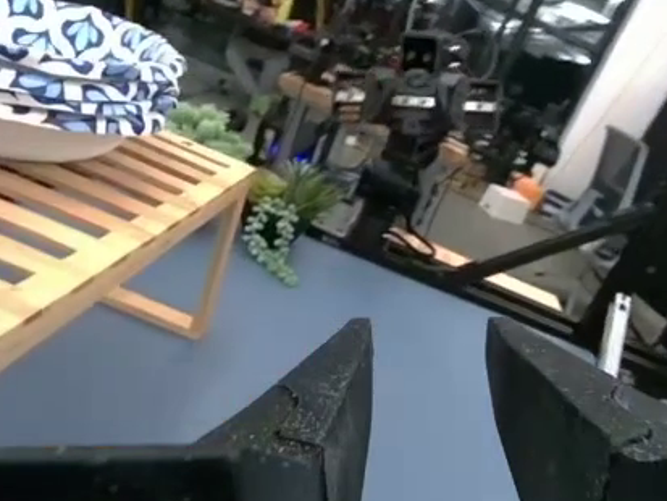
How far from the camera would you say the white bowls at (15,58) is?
0.260 m
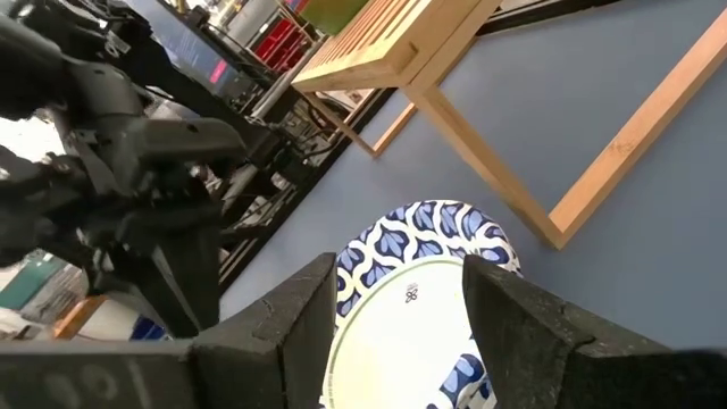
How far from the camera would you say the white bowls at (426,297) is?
0.267 m
